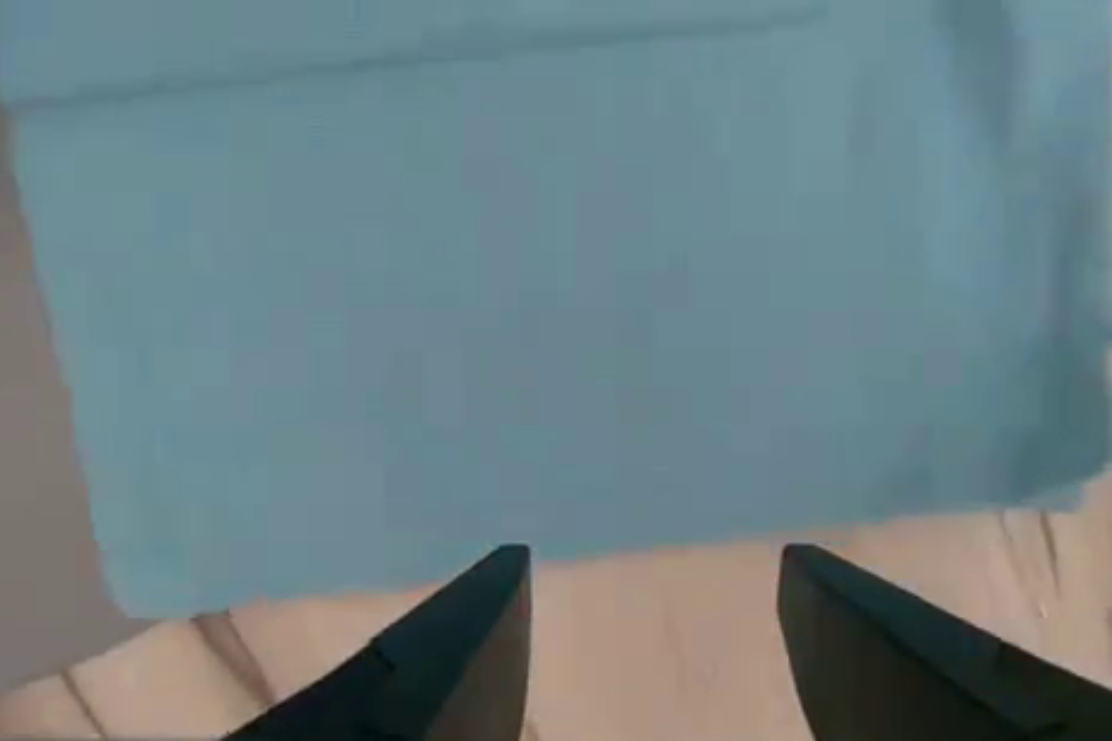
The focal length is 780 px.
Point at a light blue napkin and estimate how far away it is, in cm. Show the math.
Location: (572, 276)
Opposite edges: (51, 307), (1110, 307)
Size in pixels = 1110 − 51 = 1059 px
Real size ≈ 23.8 cm
Depth = focal length × real size / size in pixels = 780 × 23.8 / 1059 = 17.5 cm
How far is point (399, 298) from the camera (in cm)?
17.2
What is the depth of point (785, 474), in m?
0.18
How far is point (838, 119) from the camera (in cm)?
16.7
